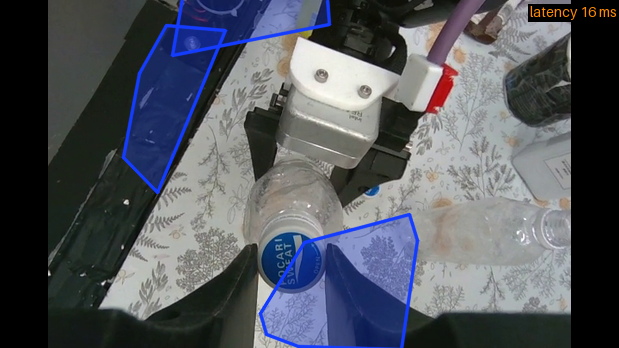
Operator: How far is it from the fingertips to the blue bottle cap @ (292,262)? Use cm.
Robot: I'd put it at 1.4 cm.
